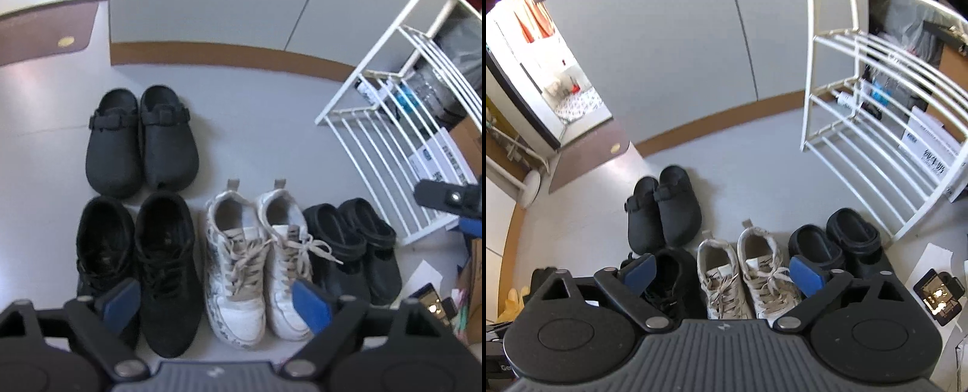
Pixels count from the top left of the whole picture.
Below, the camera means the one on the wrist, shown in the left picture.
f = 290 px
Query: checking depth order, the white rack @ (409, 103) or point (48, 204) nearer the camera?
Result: Point (48, 204)
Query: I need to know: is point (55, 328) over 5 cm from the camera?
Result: Yes
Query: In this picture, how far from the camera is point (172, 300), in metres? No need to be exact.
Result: 0.41 m
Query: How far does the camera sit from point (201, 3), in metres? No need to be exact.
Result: 0.57 m
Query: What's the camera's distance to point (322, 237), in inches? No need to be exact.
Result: 21 in
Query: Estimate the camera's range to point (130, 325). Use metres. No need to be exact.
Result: 0.39 m
